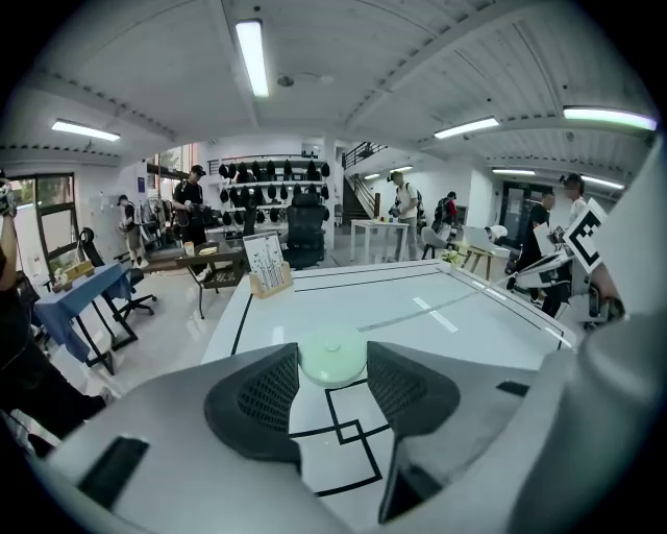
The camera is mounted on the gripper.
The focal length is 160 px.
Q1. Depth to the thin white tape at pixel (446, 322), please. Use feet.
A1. 0.9 feet

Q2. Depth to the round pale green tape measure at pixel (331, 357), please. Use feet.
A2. 0.3 feet

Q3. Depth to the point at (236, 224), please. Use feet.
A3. 8.6 feet

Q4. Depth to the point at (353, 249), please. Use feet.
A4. 9.7 feet

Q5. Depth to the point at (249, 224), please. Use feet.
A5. 7.5 feet

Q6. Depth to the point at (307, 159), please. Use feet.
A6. 8.2 feet

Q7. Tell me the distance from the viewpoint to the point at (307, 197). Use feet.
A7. 6.0 feet

